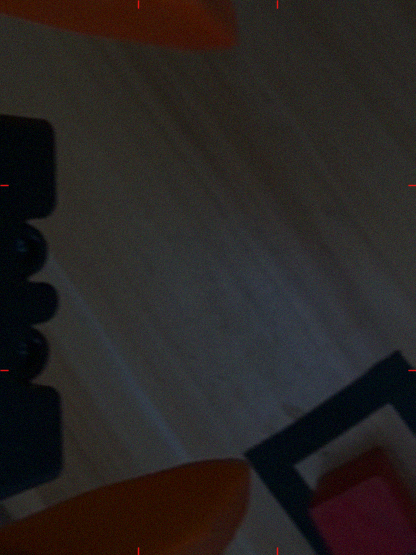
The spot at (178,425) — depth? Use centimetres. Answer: About 40.0 cm from the camera.
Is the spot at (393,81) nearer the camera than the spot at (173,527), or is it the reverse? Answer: The spot at (173,527) is the nearer one.
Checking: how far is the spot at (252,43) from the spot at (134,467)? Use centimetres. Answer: It comes to 24.7 cm.
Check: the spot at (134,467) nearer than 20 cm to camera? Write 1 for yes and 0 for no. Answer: 0
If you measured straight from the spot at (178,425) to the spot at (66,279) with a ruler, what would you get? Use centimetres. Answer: Roughly 10.5 cm.
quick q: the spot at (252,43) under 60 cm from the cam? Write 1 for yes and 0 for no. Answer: 1
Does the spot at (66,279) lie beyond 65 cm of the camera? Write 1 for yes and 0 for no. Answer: 0
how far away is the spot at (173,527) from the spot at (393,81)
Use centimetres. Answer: They're about 29.2 cm apart.
